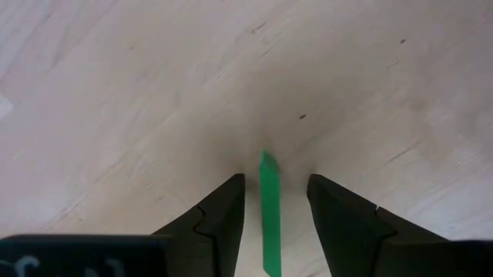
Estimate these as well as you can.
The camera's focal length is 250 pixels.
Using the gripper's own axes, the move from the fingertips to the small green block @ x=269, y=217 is 0.1 centimetres to the left, 1.2 centimetres down and 0.6 centimetres back.
